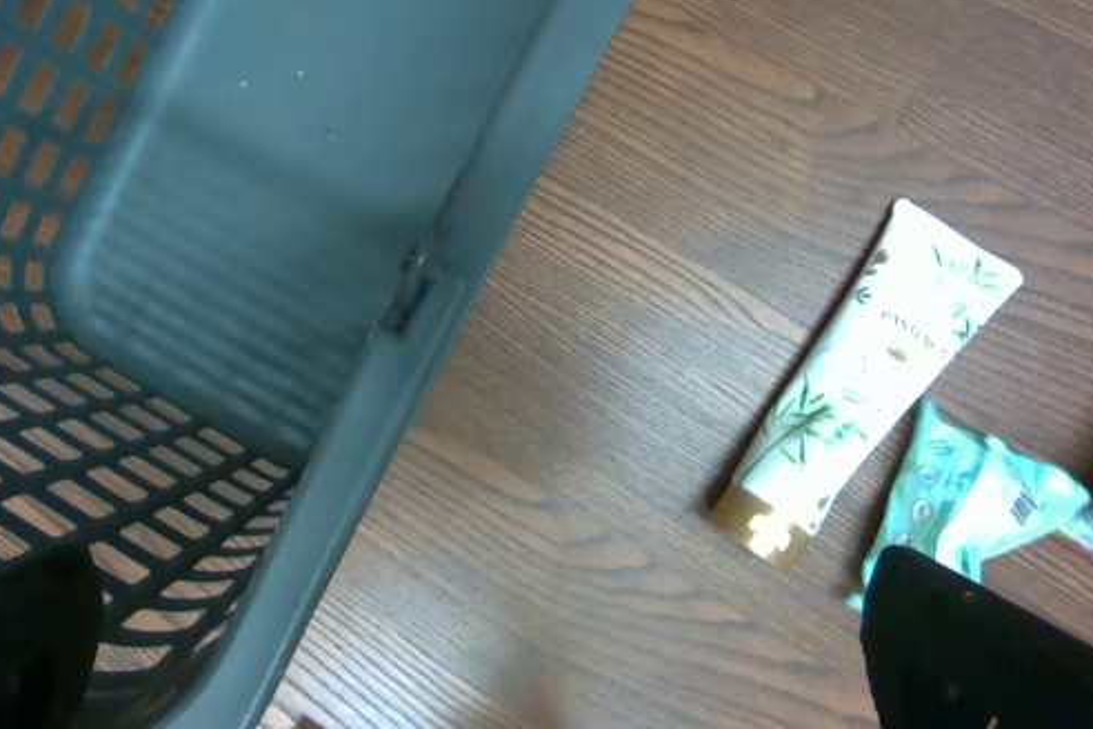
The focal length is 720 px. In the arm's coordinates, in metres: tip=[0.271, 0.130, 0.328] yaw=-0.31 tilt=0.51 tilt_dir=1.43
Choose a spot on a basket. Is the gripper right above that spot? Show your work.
Basket: pixel (161, 150)
Going straight down, the gripper lands at: (524, 416)
Error right in the picture ≈ -0.234 m
Error up in the picture ≈ 0.167 m
Picture right, in the arm's axes = (cos(yaw), sin(yaw)) = (cos(-0.31), sin(-0.31)) = (0.952, -0.305)
Picture up, in the arm's axes = (-sin(yaw), cos(yaw)) = (0.305, 0.952)
Move = error right × picture right + error up × picture up = -0.234 × (0.952, -0.305) + 0.167 × (0.305, 0.952) = (-0.172, 0.230) m
Target = tip + move = (0.271, 0.130) + (-0.172, 0.230) = (0.099, 0.360) m
Distance to move = √((-0.172)² + 0.230²) = 0.287 m
Lined up (within 0.02 m)? 0.287 ≥ 0.02, so no
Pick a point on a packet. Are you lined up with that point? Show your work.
Packet: pixel (980, 496)
Going straight down, the gripper lands at: (524, 416)
Error right in the picture ≈ 0.237 m
Error up in the picture ≈ -0.035 m
Picture right, in the arm's axes = (cos(yaw), sin(yaw)) = (cos(-0.31), sin(-0.31)) = (0.952, -0.305)
Picture up, in the arm's axes = (-sin(yaw), cos(yaw)) = (0.305, 0.952)
Move = error right × picture right + error up × picture up = 0.237 × (0.952, -0.305) + (-0.035) × (0.305, 0.952) = (0.215, -0.106) m
Target = tip + move = (0.271, 0.130) + (0.215, -0.106) = (0.486, 0.024) m
Distance to move = √(0.215² + (-0.106)²) = 0.240 m
Lined up (within 0.02 m)? 0.240 ≥ 0.02, so no
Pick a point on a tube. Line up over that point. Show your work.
Tube: pixel (936, 285)
Going straight down, the gripper lands at: (524, 416)
Error right in the picture ≈ 0.225 m
Error up in the picture ≈ 0.075 m
Picture right, in the arm's axes = (cos(yaw), sin(yaw)) = (cos(-0.31), sin(-0.31)) = (0.952, -0.305)
Picture up, in the arm's axes = (-sin(yaw), cos(yaw)) = (0.305, 0.952)
Move = error right × picture right + error up × picture up = 0.225 × (0.952, -0.305) + 0.075 × (0.305, 0.952) = (0.237, 0.003) m
Target = tip + move = (0.271, 0.130) + (0.237, 0.003) = (0.508, 0.133) m
Distance to move = √(0.237² + 0.003²) = 0.237 m
Lined up before moving (within 0.02 m)? 0.237 ≥ 0.02, so no
